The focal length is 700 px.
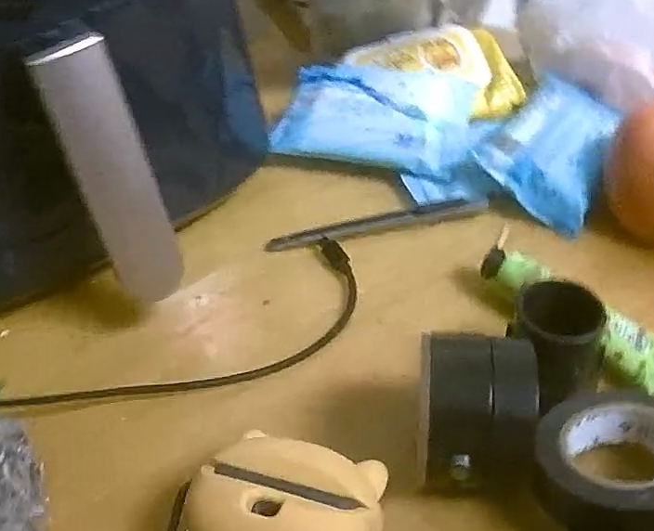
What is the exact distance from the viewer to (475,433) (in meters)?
0.225

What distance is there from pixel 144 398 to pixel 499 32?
0.406 m

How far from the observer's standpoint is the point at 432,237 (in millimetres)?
385

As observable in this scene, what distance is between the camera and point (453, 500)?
255mm

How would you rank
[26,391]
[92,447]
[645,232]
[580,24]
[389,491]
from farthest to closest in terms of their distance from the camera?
[580,24] > [645,232] > [26,391] > [92,447] > [389,491]

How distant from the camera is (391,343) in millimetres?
324

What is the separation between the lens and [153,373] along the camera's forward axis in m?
0.325

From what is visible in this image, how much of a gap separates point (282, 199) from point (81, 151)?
168 mm

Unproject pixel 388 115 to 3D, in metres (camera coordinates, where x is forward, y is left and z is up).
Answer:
(0.431, -0.040, 0.096)

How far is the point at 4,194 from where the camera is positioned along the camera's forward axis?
0.327m

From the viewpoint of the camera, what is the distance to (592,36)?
0.423 metres

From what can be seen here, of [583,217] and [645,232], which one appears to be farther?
[583,217]

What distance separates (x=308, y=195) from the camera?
430mm

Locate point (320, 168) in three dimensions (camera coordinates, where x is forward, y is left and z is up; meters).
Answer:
(0.452, 0.003, 0.064)

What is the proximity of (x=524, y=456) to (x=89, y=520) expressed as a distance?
177 mm

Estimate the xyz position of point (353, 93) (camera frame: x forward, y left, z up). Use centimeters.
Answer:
(44.7, -1.9, 11.4)

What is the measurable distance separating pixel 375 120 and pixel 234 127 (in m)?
0.088

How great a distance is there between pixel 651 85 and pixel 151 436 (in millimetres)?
371

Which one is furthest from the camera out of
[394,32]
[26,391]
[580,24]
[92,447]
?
[394,32]

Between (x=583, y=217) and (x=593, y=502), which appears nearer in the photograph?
(x=593, y=502)

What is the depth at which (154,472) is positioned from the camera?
0.913ft

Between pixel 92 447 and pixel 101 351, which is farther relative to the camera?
pixel 101 351

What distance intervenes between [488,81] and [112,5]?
252 millimetres
